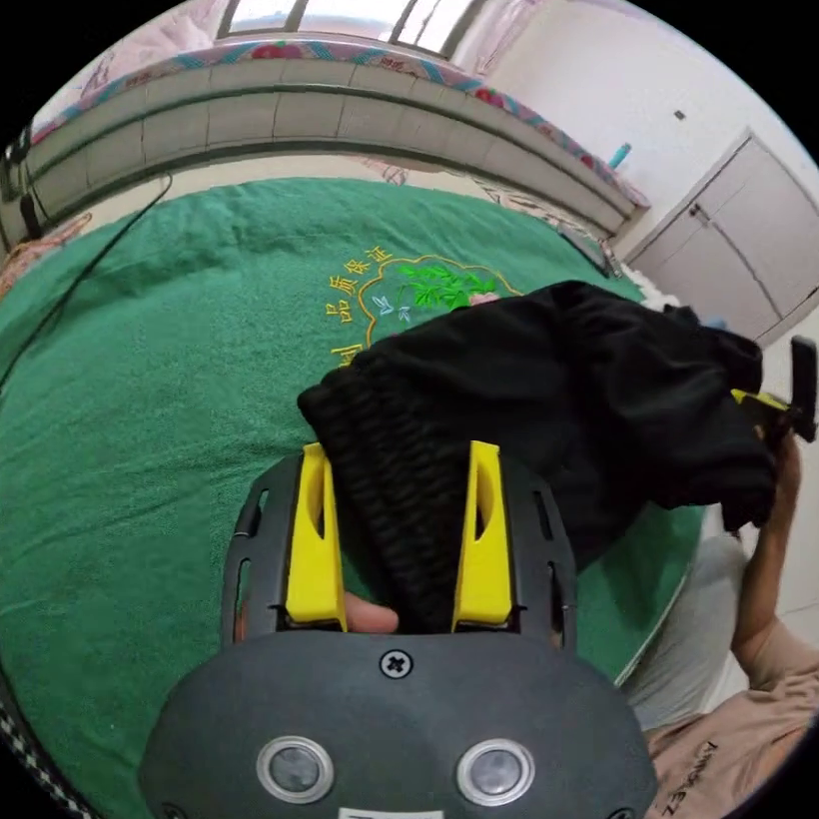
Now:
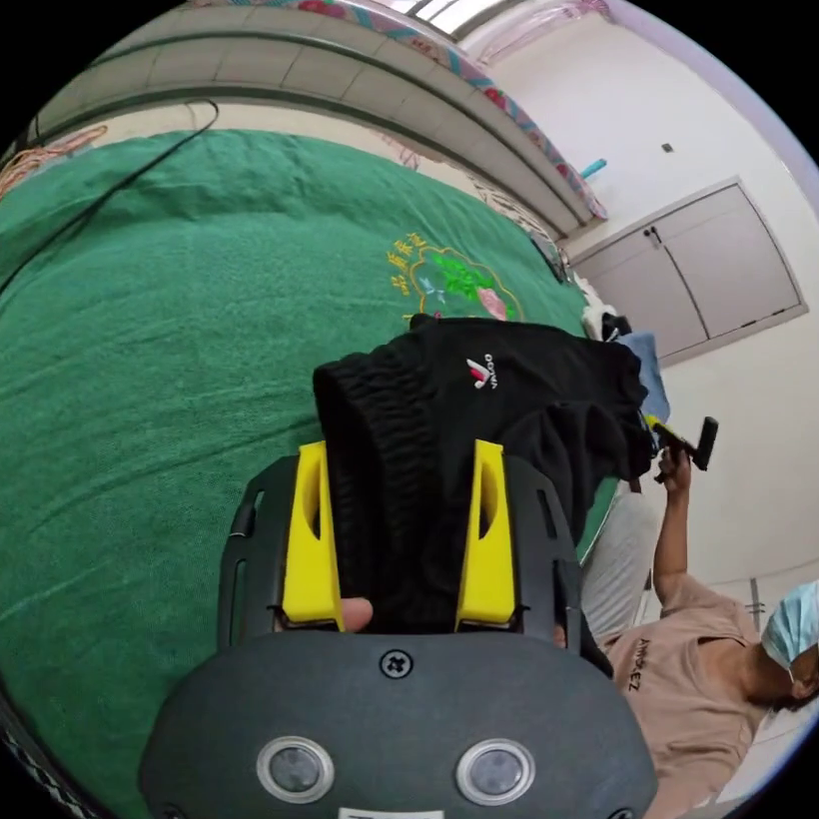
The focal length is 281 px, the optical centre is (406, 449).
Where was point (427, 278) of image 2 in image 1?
[386, 295]
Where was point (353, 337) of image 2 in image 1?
[248, 390]
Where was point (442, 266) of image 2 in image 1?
[413, 277]
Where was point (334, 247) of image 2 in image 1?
[258, 288]
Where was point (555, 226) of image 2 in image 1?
[600, 224]
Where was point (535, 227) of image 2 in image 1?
[571, 224]
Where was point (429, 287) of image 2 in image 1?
[387, 306]
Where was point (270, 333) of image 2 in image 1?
[160, 403]
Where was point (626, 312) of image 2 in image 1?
[690, 301]
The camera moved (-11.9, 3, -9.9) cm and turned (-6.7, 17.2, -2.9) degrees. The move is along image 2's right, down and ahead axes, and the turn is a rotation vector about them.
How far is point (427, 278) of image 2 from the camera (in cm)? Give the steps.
Same point in image 1: (386, 295)
Lens distortion: too large to triangulate
Depth by eye ≈ 33.5 cm
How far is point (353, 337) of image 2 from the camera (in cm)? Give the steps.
Same point in image 1: (248, 390)
Lens distortion: too large to triangulate
Depth by eye ≈ 23.9 cm
